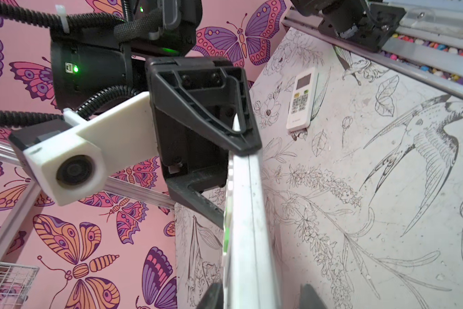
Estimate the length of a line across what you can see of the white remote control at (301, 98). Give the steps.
True span ≈ 13.5 cm
Edges: (297, 130), (306, 70)
Apparent span = √((306 - 297)² + (130 - 70)²) = 61 px
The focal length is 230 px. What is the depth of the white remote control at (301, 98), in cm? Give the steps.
Distance = focal length · true span / apparent span = 230 · 13.5 / 61 = 50.9 cm
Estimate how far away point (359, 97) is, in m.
0.40
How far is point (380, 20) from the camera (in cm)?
39.9
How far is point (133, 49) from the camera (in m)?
0.23
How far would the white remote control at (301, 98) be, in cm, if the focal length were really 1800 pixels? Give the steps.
Distance = focal length · true span / apparent span = 1800 · 13.5 / 61 = 398.4 cm
